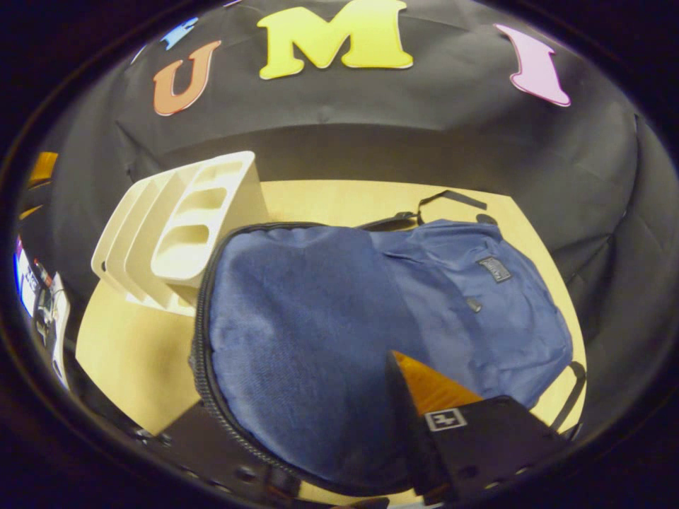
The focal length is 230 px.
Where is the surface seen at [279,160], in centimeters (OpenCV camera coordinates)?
(-17.3, -30.9, 60.8)

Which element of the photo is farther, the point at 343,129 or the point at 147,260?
the point at 343,129

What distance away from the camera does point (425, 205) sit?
0.534 metres

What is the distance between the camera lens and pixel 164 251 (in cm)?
24.6

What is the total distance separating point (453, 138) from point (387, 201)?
254mm

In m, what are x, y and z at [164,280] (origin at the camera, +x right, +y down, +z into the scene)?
(-0.218, 0.029, 0.227)

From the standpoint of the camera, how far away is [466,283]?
307mm

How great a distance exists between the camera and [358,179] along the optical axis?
0.628m

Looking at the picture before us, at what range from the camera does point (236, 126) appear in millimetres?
528

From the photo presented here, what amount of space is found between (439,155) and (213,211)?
1.718 feet

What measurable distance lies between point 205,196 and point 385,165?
0.447 metres

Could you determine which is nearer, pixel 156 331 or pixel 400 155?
pixel 156 331

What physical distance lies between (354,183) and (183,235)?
0.473 metres

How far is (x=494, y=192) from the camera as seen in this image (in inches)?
21.68

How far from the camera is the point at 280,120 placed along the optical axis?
1.659ft

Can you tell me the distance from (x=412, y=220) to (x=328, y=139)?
0.315 m

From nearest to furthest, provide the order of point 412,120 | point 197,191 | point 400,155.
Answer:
point 197,191 → point 412,120 → point 400,155

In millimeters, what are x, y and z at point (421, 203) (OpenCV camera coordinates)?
(198, -145, 538)

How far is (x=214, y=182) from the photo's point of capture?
0.335 m

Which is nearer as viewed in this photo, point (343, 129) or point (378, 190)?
point (343, 129)

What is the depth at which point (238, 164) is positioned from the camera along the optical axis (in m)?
0.348

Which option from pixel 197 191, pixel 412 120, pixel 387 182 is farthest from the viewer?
pixel 387 182

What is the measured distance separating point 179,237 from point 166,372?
26.3 centimetres
